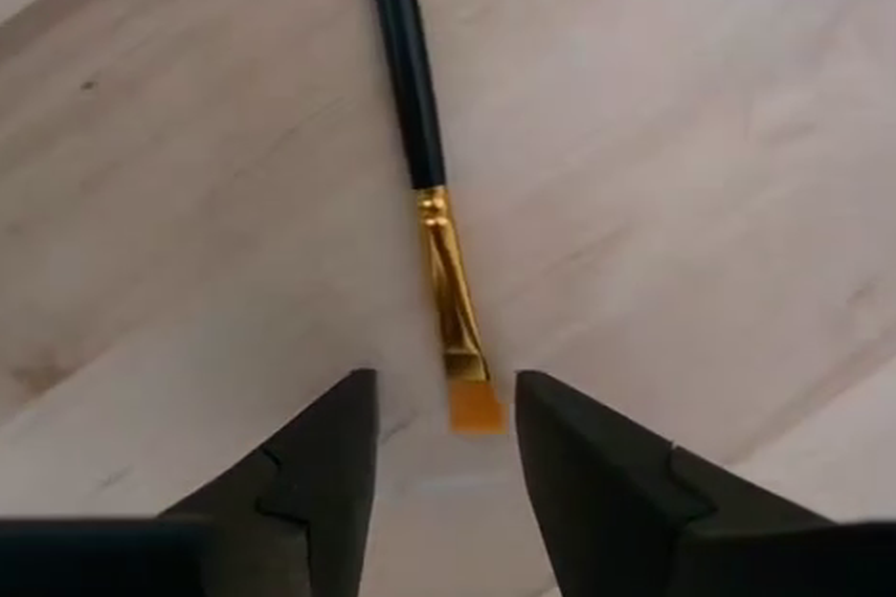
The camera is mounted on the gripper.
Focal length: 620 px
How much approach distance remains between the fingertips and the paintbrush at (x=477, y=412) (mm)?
I'd say 5 millimetres.
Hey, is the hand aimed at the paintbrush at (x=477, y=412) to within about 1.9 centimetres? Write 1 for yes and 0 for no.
1
